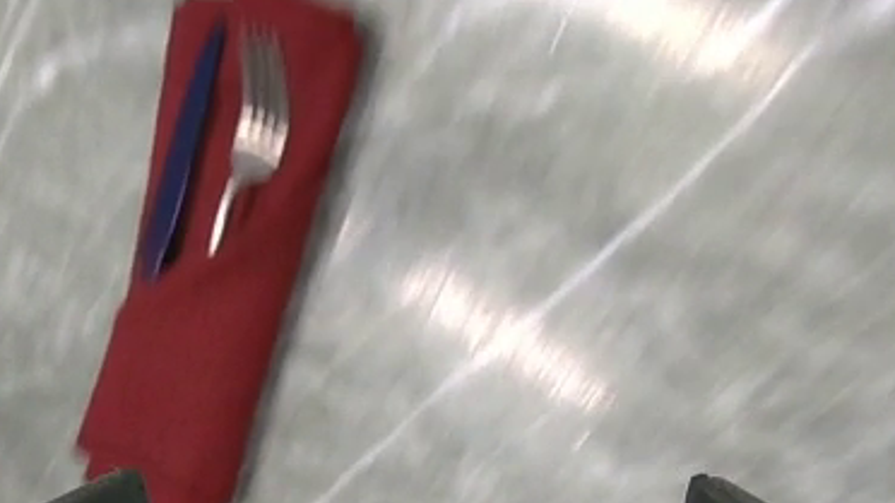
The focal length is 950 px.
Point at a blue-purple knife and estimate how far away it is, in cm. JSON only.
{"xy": [203, 80], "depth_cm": 40.1}
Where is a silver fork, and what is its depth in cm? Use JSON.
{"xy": [263, 128], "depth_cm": 39.0}
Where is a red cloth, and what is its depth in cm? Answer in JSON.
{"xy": [193, 338], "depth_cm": 42.0}
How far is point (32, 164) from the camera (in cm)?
48.5
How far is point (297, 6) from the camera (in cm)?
37.4
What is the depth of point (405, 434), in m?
0.40
